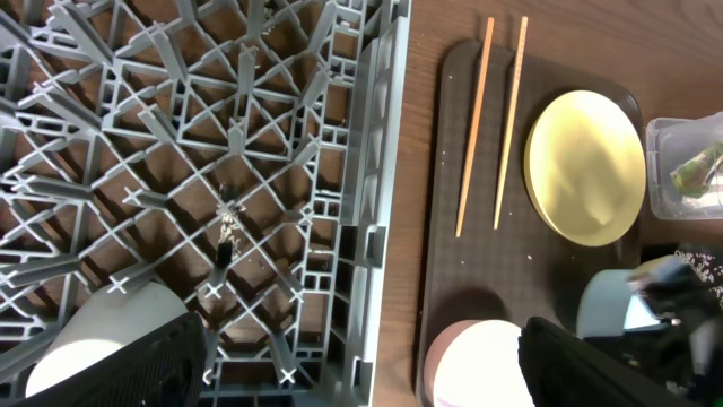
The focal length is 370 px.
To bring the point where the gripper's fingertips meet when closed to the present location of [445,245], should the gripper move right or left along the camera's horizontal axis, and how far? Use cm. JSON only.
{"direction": "right", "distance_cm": 8.6}

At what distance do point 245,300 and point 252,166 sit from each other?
0.116 meters

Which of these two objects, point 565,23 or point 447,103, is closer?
point 447,103

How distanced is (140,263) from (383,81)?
0.762 feet

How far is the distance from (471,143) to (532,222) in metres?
0.122

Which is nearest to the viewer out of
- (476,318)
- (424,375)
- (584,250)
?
(424,375)

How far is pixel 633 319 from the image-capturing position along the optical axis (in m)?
0.331

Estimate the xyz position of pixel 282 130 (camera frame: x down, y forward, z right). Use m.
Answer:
(-0.066, 0.329, -0.073)

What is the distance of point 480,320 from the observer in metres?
0.357

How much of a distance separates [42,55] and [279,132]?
0.601ft

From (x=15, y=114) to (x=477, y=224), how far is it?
40.9 centimetres

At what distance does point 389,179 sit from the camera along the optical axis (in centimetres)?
26.5

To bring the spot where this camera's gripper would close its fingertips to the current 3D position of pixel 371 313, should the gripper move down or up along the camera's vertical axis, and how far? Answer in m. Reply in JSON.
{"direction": "down", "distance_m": 0.043}

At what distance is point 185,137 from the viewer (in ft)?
1.002

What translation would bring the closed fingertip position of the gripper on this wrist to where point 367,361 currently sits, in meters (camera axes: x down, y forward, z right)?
(0.076, 0.160, 0.003)

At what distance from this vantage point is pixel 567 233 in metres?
0.426

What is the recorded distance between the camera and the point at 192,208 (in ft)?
1.014

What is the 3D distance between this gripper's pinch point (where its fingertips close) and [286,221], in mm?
238

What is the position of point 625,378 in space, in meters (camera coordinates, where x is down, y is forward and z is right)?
(0.030, 0.063, 0.045)

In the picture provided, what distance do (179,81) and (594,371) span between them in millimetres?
332

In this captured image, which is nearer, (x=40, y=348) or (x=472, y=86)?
(x=40, y=348)

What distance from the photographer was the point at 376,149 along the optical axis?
28.5cm

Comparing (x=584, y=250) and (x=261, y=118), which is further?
(x=584, y=250)

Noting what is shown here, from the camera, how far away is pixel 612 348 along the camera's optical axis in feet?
1.055

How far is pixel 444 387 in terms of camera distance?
0.371m

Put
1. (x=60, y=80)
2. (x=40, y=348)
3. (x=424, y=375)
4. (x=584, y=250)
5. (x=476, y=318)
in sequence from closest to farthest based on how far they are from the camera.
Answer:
(x=40, y=348) < (x=60, y=80) < (x=424, y=375) < (x=476, y=318) < (x=584, y=250)

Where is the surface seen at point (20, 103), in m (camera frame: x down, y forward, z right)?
(-0.073, 0.265, -0.250)
